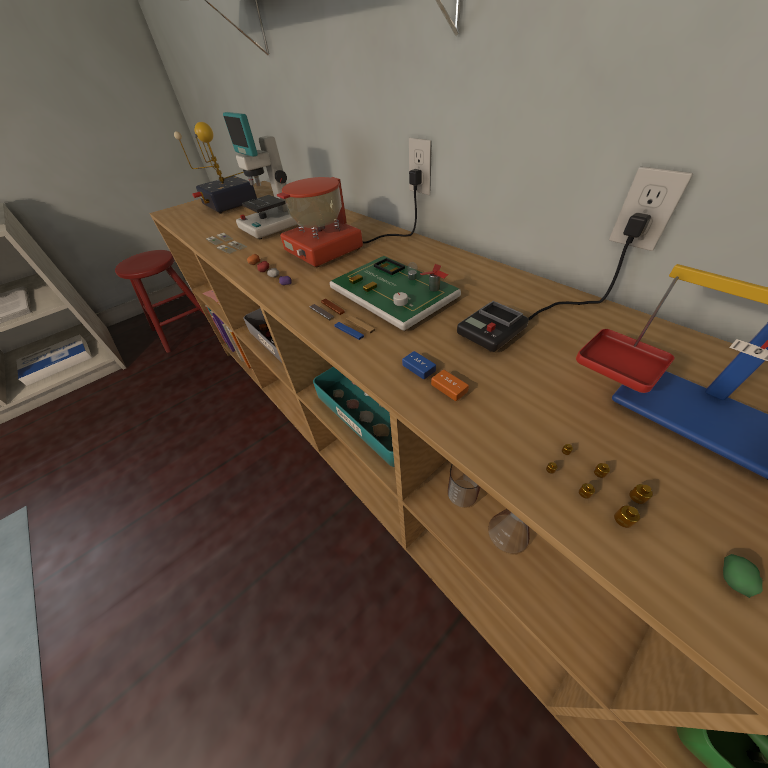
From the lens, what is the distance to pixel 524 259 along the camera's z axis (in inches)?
31.47

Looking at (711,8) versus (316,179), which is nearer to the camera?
(711,8)

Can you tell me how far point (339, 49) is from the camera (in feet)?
2.897

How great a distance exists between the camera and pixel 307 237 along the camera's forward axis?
898 mm

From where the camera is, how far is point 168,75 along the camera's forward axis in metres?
1.784

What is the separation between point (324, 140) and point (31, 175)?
1.673m

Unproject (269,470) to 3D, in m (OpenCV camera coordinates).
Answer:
(-0.465, 0.351, 1.334)

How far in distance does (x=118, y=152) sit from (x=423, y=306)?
7.277 ft

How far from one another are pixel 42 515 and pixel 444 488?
1564 millimetres

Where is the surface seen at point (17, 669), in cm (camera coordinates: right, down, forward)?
(-104.7, 81.6, 93.9)

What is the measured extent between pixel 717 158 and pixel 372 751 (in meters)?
1.352

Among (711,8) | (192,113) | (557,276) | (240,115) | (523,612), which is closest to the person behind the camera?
(711,8)

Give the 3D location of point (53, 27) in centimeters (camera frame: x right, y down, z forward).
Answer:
(-149.0, -160.7, 148.1)

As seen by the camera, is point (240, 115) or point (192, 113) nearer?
point (240, 115)

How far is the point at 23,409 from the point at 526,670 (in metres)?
2.398

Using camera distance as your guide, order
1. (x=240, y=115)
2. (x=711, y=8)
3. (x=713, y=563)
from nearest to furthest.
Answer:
(x=713, y=563)
(x=711, y=8)
(x=240, y=115)

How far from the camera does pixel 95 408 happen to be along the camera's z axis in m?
1.655

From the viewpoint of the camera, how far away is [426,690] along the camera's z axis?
2.788 ft

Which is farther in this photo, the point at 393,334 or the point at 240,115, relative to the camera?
the point at 240,115

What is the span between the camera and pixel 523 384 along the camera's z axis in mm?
543

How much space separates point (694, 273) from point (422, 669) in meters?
1.055

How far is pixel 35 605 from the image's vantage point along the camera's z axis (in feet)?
3.450

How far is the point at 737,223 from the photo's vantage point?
50.7 cm
